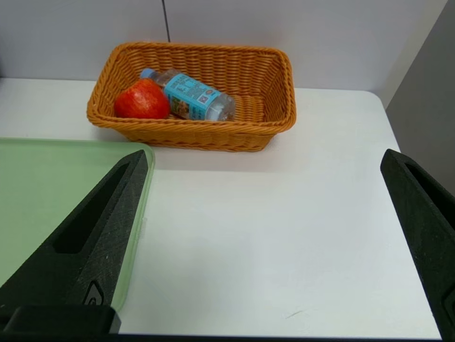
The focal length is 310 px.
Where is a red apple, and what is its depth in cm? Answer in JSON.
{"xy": [141, 100], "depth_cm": 43.8}
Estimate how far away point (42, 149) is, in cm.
48.8
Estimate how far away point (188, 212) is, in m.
0.434
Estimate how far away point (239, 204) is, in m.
0.444
